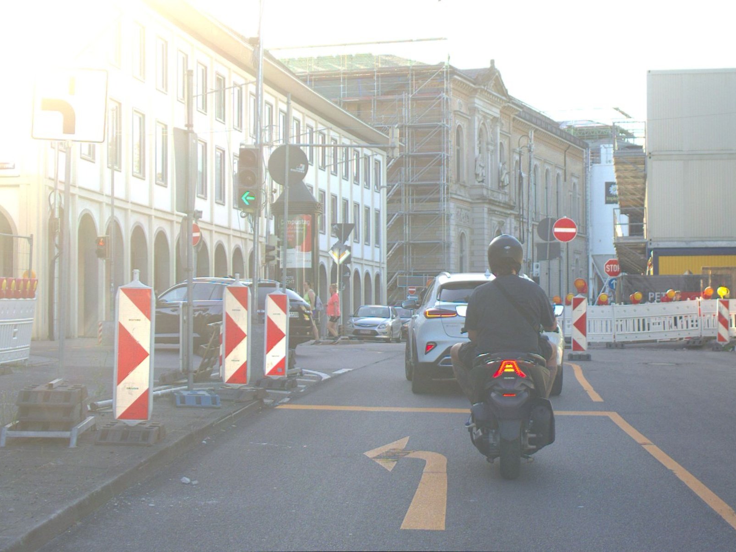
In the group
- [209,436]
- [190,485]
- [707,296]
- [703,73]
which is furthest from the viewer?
[703,73]

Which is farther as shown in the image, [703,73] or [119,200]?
[703,73]

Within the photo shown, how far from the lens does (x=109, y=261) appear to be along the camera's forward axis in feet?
155

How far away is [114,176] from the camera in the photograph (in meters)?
47.6

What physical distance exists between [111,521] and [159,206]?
4333cm

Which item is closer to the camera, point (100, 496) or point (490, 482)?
point (100, 496)

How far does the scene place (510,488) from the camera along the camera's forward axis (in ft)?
35.2

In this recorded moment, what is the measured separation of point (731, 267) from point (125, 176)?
18817mm

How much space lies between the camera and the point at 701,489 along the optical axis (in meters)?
10.9

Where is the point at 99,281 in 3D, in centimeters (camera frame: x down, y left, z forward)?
(16, 809, 4746)

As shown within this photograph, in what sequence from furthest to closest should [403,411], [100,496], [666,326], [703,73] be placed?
[703,73]
[666,326]
[403,411]
[100,496]

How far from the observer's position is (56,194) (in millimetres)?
42171

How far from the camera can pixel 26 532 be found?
26.9ft

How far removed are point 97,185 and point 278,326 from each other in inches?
1082

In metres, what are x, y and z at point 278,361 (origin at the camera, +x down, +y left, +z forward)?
(1.04, 1.10, 19.30)

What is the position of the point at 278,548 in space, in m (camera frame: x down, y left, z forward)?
(1.43, 0.48, 8.34)

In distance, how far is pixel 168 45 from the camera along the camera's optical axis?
5312 cm

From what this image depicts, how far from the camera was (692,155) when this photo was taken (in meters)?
51.2

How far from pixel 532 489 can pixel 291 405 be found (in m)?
6.59

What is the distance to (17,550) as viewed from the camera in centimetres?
774

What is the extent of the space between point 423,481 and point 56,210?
106 feet

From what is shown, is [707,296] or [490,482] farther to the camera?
[707,296]

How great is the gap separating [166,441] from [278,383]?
750cm
